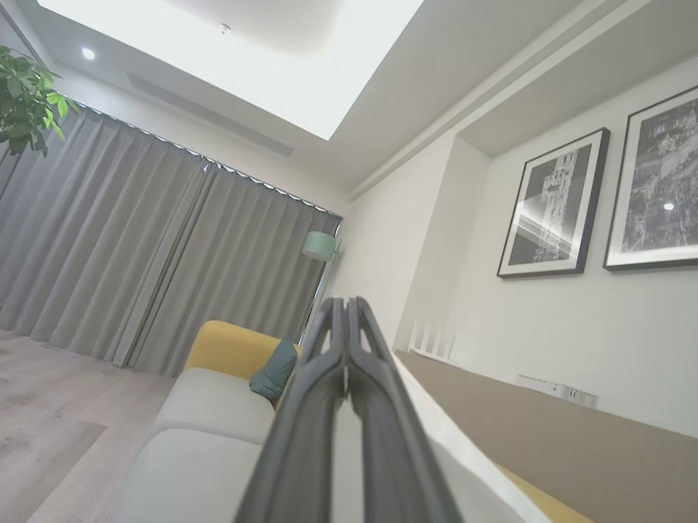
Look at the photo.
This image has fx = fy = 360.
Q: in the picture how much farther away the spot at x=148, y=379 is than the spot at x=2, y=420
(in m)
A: That's about 1.38 meters.
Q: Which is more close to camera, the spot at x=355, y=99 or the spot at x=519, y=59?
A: The nearer one is the spot at x=519, y=59.
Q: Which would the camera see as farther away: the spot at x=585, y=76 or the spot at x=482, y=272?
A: My answer is the spot at x=482, y=272.
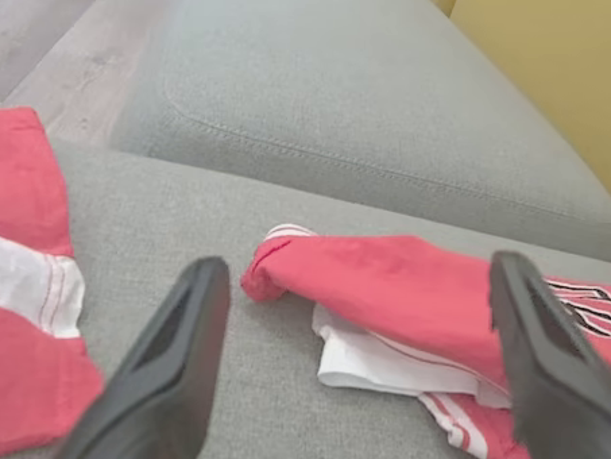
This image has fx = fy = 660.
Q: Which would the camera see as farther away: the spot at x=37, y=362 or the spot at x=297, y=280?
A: My answer is the spot at x=297, y=280.
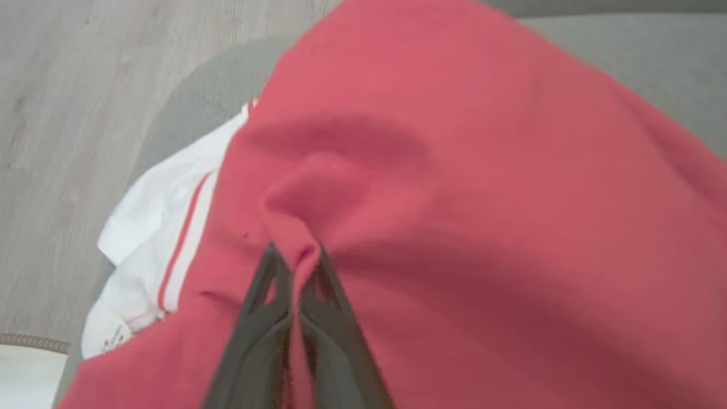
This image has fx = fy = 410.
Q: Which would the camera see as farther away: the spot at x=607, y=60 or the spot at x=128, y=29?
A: My answer is the spot at x=128, y=29.
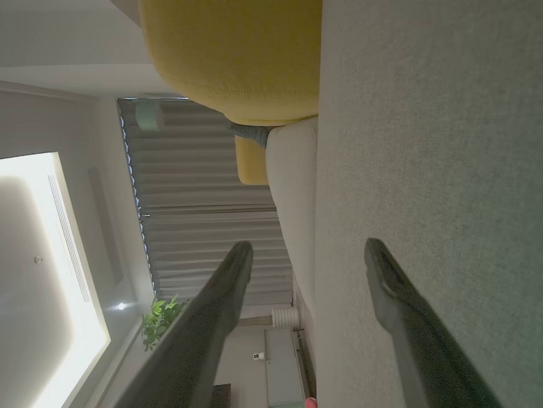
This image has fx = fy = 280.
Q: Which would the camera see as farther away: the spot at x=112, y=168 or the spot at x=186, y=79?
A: My answer is the spot at x=112, y=168.
